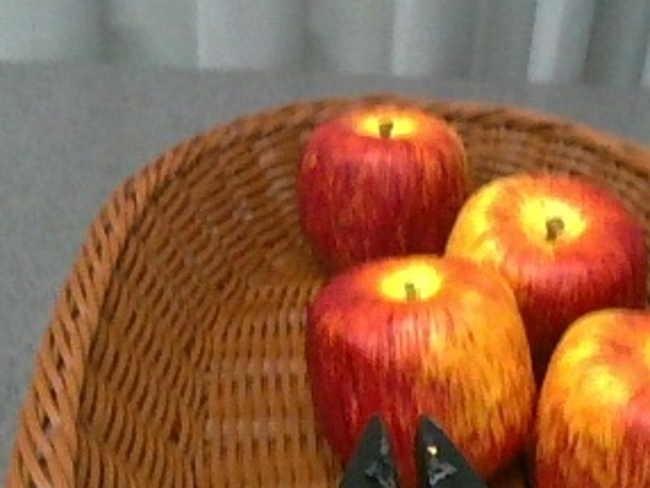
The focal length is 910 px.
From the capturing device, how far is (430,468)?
87 mm

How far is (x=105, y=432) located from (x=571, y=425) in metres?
0.128

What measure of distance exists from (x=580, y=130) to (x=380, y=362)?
193 mm

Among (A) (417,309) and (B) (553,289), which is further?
(B) (553,289)

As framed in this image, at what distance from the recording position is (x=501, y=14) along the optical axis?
0.665 meters

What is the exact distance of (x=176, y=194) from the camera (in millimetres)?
361

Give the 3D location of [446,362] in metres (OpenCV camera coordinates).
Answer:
(0.033, 0.033, 0.252)

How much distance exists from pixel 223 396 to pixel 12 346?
100mm

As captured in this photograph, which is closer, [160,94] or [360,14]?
[160,94]

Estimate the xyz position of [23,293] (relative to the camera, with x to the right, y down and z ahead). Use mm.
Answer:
(-133, 22, 397)

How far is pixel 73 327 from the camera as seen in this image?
0.265m

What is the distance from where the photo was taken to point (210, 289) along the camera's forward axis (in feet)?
1.190

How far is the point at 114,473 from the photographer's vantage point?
24.2 cm

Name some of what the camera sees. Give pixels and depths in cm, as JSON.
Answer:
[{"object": "basket", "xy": [64, 362], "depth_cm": 25.4}]

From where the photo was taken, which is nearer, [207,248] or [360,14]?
[207,248]

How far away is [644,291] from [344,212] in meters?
0.112

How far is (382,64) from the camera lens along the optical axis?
677 mm

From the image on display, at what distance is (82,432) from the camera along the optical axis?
23.6 centimetres
